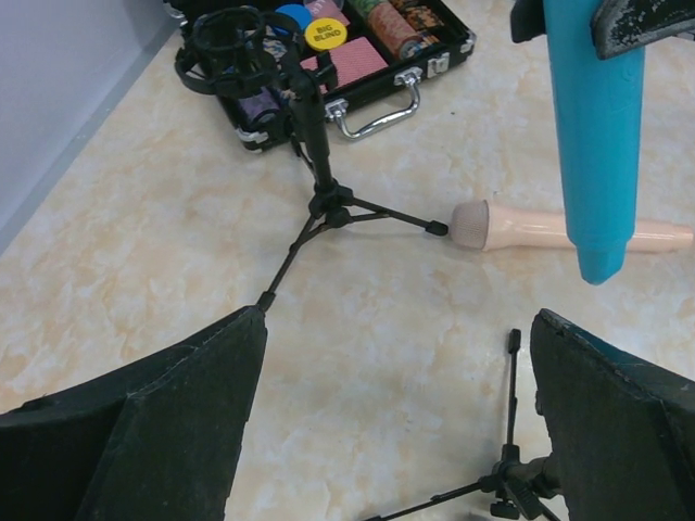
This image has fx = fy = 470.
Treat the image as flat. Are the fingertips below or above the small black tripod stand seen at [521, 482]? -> Above.
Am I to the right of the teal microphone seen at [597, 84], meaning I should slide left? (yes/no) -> No.
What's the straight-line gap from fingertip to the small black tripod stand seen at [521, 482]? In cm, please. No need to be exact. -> 16 centimeters.
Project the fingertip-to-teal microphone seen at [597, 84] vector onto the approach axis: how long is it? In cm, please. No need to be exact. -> 8 centimeters.
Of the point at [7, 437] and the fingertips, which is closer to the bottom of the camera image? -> The point at [7, 437].
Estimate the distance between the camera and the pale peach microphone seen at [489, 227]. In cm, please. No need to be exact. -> 43 centimeters.
